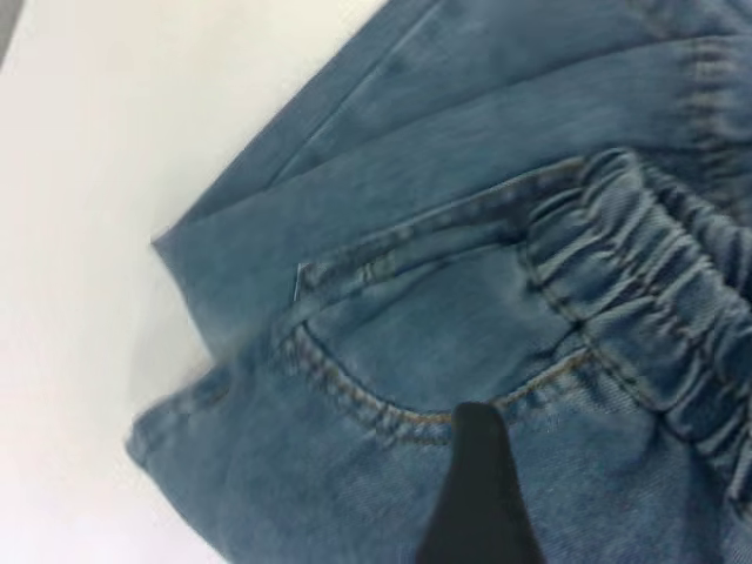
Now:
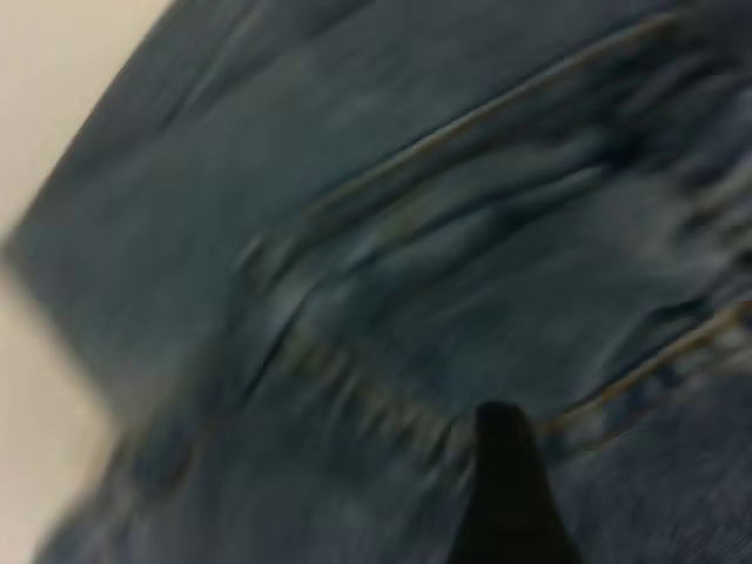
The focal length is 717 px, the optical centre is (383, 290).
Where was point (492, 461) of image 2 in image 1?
on the gripper
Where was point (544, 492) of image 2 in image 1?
on the gripper
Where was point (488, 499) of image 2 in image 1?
on the gripper
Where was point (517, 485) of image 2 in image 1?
on the gripper
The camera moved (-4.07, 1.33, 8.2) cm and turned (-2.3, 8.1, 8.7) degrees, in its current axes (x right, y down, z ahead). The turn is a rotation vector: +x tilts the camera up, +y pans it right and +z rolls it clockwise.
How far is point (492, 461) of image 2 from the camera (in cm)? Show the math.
In image 1: it moves with the camera, so can't triangulate
Estimated depth: about 10.4 cm
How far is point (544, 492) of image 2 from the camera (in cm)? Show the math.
In image 1: it moves with the camera, so can't triangulate
Estimated depth: about 9.5 cm
